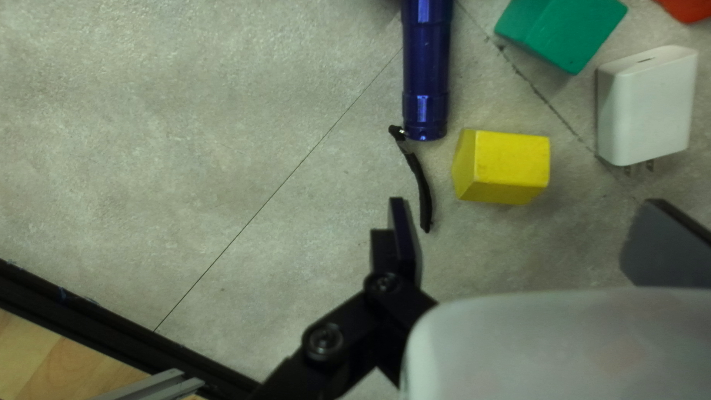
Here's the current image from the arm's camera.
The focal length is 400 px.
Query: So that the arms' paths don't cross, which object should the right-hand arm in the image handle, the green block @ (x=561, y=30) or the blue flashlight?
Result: the green block
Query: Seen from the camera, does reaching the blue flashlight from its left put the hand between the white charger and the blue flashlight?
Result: no
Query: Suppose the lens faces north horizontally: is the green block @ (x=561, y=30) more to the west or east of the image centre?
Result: east
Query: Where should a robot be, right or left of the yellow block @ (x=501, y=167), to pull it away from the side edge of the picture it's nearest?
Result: left
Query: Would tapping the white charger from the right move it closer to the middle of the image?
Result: yes
